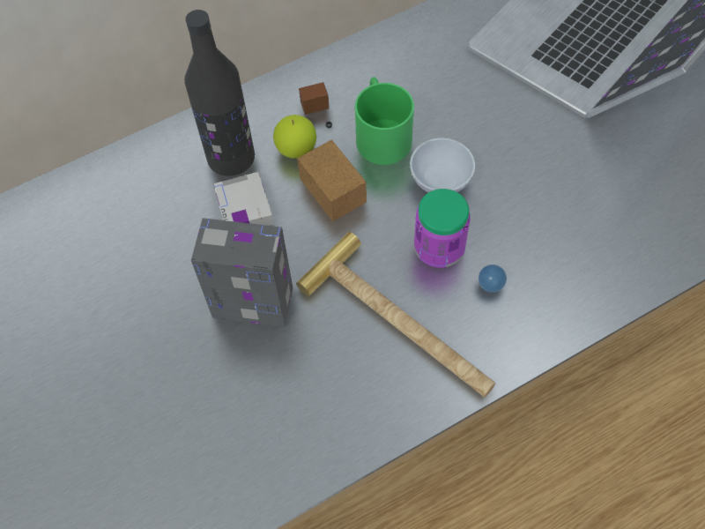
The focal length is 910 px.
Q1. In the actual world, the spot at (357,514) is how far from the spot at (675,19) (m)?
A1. Close to 1.25 m.

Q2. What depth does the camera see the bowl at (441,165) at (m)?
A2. 1.41 m from the camera.

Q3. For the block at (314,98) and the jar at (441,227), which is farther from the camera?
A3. The more distant is the block.

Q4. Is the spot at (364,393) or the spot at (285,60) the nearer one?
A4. Looks like the spot at (364,393).

